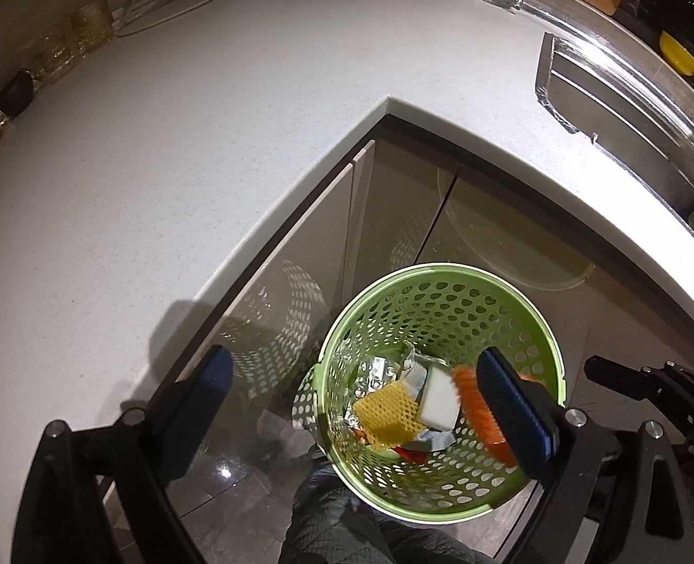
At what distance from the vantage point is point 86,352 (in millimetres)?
126

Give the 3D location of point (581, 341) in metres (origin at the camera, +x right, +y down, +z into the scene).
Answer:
(0.306, 0.083, 0.332)

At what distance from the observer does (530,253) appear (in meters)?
0.28

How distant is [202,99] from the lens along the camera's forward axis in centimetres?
20.8

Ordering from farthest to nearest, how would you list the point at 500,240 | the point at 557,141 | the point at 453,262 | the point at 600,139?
1. the point at 600,139
2. the point at 453,262
3. the point at 500,240
4. the point at 557,141

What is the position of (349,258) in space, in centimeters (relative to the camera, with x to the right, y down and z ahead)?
(0.4, -3.3, 44.0)

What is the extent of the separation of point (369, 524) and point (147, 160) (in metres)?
0.56

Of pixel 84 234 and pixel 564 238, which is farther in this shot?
pixel 564 238

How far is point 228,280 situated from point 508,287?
29.0cm

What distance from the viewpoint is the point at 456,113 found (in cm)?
20.9

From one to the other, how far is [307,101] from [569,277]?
0.951ft

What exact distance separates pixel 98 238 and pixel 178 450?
0.15m

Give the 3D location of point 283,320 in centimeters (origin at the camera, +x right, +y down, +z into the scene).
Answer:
(-6.1, 3.7, 30.1)

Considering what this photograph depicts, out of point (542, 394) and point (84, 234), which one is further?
point (84, 234)

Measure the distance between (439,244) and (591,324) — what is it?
0.704ft

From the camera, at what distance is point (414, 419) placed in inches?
17.58

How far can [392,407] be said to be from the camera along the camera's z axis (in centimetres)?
45.6

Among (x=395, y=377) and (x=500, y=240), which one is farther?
(x=395, y=377)

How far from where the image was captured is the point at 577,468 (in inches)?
1.93

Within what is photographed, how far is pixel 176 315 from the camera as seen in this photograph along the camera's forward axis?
139 mm

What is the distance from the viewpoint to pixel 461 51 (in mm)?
264

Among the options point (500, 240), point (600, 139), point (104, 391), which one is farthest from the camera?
point (600, 139)

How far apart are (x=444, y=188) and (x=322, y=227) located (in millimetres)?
118
